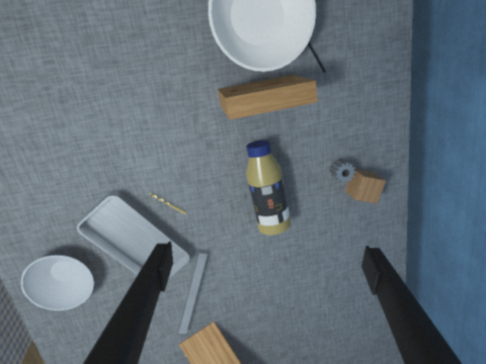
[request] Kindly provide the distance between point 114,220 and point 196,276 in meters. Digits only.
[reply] 0.14
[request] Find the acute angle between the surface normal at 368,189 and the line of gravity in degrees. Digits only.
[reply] 0
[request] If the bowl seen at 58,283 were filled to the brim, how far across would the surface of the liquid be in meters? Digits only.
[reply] 0.08
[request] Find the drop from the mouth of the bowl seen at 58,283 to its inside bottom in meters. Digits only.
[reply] 0.03
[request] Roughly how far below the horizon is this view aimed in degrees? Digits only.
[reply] 67
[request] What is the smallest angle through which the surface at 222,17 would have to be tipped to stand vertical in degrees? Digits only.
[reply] 43
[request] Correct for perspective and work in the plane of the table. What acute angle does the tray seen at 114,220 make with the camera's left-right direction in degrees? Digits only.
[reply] 49
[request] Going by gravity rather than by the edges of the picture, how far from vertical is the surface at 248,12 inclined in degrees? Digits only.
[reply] 90
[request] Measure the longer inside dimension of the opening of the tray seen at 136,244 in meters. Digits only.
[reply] 0.13
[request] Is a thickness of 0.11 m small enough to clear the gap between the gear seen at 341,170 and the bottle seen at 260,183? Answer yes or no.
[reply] No
